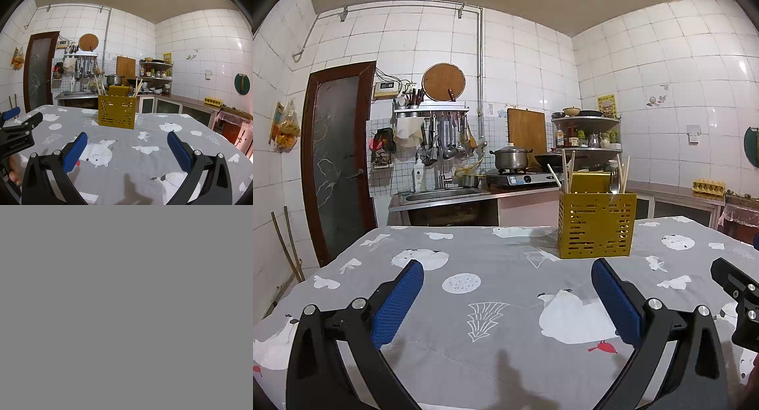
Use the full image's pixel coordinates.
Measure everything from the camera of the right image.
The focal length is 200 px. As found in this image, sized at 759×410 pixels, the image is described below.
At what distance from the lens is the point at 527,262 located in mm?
367

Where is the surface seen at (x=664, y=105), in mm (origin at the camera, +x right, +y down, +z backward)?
(1484, -937, -1302)

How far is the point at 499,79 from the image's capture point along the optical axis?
1656mm

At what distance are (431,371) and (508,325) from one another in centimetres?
10.7

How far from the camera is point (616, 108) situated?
5.905 feet

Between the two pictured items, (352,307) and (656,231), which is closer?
(352,307)

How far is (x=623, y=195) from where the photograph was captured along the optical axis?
34.2 cm

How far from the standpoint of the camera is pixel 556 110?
80.08 inches

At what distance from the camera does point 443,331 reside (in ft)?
0.644

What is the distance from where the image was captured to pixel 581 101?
2200mm

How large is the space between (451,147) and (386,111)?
0.613 metres

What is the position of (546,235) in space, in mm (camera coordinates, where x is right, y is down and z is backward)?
(98, 75, -489)

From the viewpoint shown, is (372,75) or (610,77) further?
(610,77)

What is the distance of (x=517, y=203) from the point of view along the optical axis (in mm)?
1303

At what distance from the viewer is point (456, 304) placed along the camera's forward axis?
0.824 feet

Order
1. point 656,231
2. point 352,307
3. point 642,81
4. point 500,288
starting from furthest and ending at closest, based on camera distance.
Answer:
point 642,81
point 656,231
point 500,288
point 352,307

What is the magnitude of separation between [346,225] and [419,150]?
2.831 feet

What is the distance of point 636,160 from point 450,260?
204.4 centimetres

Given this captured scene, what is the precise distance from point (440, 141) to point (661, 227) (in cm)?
145.7

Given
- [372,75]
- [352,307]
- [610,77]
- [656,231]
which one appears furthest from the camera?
[610,77]

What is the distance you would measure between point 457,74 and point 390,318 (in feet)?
6.029

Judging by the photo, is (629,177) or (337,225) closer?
(337,225)

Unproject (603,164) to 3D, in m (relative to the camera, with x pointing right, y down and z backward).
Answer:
(1.064, -0.449, -2.025)
